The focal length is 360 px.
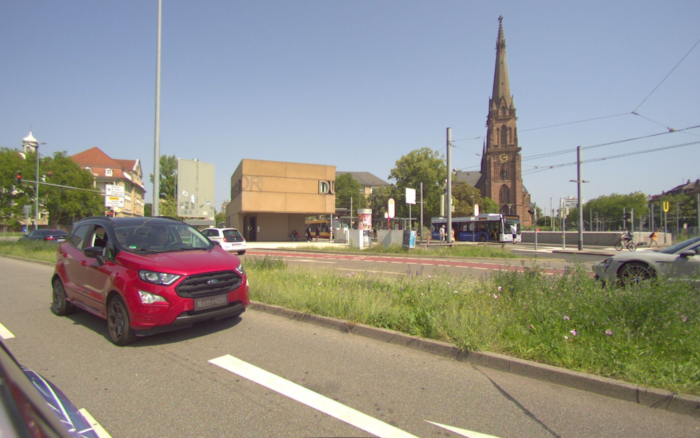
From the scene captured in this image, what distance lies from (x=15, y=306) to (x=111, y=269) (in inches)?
147

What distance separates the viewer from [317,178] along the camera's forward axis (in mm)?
35918

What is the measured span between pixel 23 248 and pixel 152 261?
18595 mm

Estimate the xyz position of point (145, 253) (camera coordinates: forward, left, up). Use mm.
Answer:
(5272, 2882, -499)

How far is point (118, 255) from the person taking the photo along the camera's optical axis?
4760mm

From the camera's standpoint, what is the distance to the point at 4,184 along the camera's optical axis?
77943mm

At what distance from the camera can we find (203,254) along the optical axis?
523 cm

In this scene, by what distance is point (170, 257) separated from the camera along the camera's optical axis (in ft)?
16.0

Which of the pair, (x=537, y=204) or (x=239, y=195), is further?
(x=239, y=195)

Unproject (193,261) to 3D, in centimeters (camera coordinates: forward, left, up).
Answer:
(489, 203, -57)

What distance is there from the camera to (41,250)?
59.2 feet

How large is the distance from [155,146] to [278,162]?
22741mm

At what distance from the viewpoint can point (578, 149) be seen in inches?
1006

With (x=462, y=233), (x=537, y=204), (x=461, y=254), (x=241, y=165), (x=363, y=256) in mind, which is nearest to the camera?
(x=461, y=254)

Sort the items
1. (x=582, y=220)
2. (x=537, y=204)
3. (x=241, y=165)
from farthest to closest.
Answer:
(x=241, y=165) > (x=537, y=204) > (x=582, y=220)

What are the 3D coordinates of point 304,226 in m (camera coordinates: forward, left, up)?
(39.39, 4.37, -0.86)

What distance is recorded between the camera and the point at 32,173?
7997cm

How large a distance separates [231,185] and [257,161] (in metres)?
11.3

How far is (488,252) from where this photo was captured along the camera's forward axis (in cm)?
1717

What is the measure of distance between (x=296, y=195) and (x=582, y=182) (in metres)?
23.4

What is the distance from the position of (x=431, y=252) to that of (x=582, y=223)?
13354 millimetres

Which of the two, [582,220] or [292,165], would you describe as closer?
[582,220]
